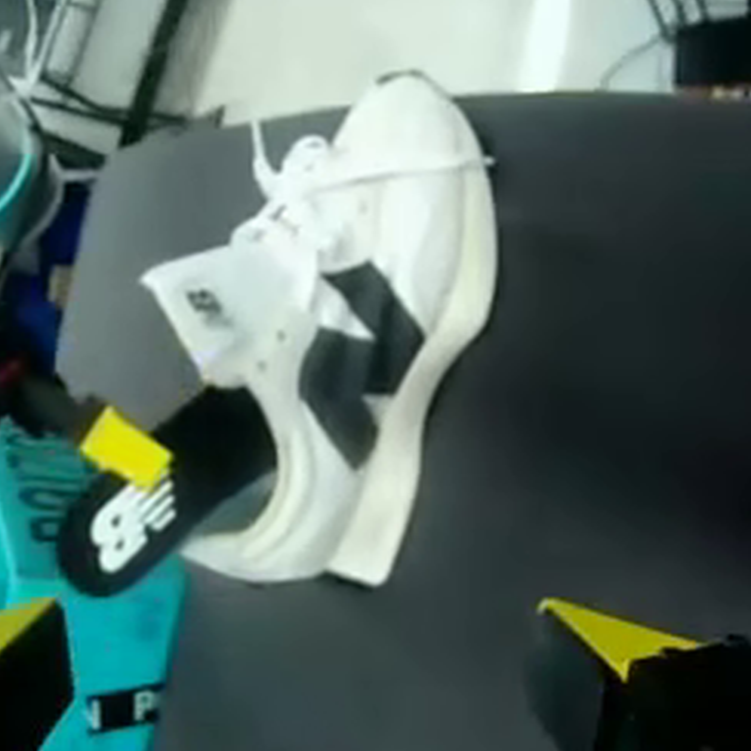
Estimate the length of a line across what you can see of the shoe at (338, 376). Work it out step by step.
Physical span ≈ 24.8 cm
Edges: (301, 140), (371, 584)
Apparent span = sqrt((371 - 301)^2 + (584 - 140)^2) = 449 px
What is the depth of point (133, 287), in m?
0.766
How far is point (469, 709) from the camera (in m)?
0.292
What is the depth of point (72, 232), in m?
2.802
